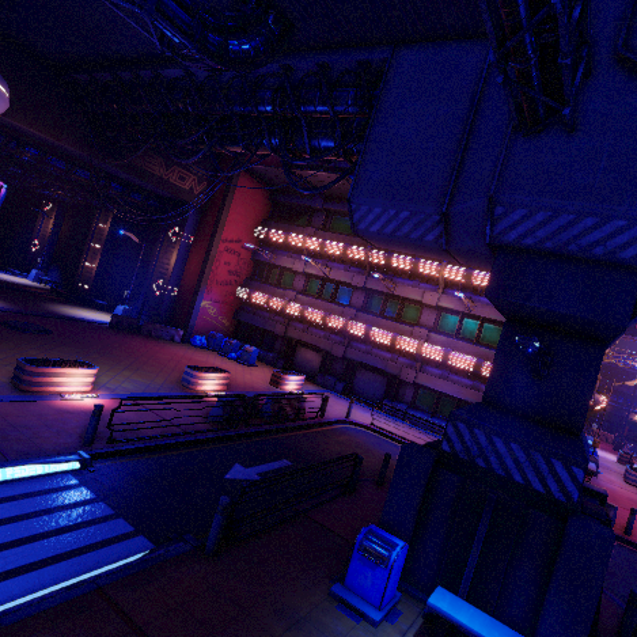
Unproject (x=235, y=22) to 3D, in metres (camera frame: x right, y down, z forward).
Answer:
(-2.07, -7.54, 11.07)

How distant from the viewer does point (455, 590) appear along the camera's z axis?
8299 millimetres

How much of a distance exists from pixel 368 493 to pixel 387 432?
8.36 m

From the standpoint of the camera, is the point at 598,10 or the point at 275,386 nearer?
the point at 598,10

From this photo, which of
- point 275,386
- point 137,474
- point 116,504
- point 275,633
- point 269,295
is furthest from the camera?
point 269,295

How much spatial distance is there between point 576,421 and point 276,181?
87.9ft

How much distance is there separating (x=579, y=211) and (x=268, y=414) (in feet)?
44.6

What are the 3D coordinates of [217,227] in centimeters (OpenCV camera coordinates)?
(-669, -620, 2993)

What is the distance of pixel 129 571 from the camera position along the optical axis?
7476mm

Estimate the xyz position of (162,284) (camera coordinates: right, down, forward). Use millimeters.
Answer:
(-10816, -2415, 31376)

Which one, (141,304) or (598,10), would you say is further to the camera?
(141,304)

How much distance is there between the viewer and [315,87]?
15177 mm

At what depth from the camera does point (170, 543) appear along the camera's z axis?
8.43m

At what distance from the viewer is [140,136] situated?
22232mm

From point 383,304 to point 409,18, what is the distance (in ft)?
59.3

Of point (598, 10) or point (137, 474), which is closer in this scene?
point (598, 10)

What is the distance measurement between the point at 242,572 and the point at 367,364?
64.9 ft

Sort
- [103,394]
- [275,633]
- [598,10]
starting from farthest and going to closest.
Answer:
[103,394] > [598,10] > [275,633]

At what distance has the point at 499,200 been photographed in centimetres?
842

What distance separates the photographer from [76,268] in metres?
38.6

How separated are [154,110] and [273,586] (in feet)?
64.6

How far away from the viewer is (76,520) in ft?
28.7

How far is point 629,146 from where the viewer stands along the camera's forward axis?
7.25 metres
